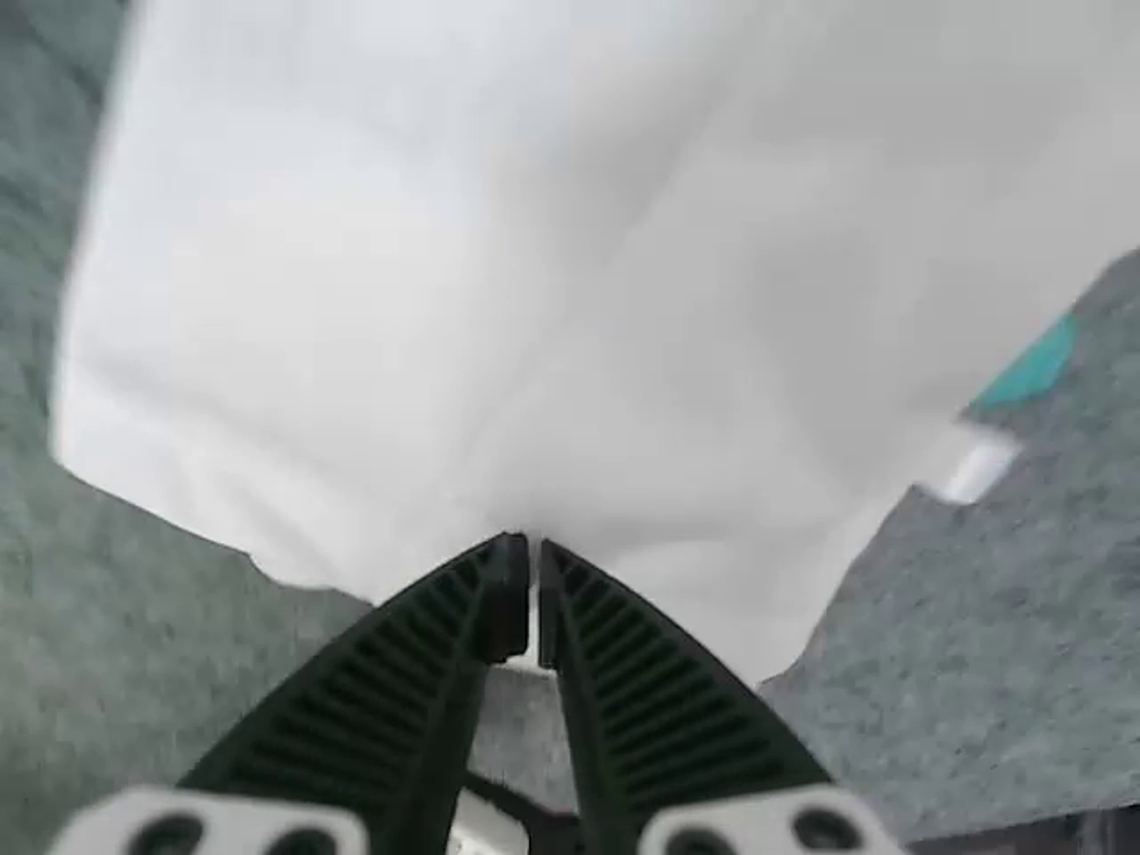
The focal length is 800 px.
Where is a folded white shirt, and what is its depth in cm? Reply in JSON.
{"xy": [533, 269], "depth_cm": 19.7}
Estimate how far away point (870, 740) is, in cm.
26.7
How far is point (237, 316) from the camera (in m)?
0.210
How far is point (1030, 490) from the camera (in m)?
0.229
